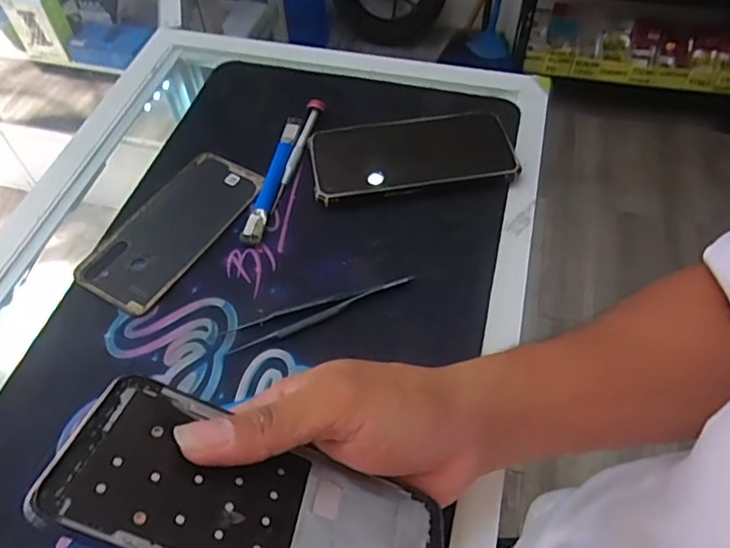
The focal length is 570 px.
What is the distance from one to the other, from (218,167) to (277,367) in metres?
0.20

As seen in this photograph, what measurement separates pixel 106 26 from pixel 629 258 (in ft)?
5.55

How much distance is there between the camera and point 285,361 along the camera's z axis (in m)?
0.38

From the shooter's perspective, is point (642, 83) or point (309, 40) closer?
point (642, 83)

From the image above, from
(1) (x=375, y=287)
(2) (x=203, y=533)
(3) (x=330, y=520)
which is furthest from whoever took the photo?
(1) (x=375, y=287)

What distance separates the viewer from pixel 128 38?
1.47 m

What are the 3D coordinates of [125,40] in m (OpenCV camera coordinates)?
(-0.615, -0.600, 1.469)

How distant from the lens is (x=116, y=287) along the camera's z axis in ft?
1.36

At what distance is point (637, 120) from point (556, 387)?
6.655 feet

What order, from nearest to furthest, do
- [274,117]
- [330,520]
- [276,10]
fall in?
[330,520] → [274,117] → [276,10]

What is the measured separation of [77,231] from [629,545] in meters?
1.88

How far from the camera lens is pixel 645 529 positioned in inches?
9.51

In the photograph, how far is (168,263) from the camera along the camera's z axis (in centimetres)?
42.6

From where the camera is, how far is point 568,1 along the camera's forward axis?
6.261 feet

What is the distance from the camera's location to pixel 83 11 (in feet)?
5.01

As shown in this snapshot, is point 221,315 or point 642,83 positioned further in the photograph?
point 642,83

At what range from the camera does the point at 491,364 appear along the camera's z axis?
29.9cm

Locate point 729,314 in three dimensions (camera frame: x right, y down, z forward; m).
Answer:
(0.202, 0.023, 0.318)

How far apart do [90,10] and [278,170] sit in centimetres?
137.5

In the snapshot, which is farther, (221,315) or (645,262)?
(645,262)

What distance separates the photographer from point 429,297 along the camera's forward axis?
0.41 metres

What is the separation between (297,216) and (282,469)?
0.24m

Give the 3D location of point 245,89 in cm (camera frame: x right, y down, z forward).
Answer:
(-11.5, -17.8, 55.2)
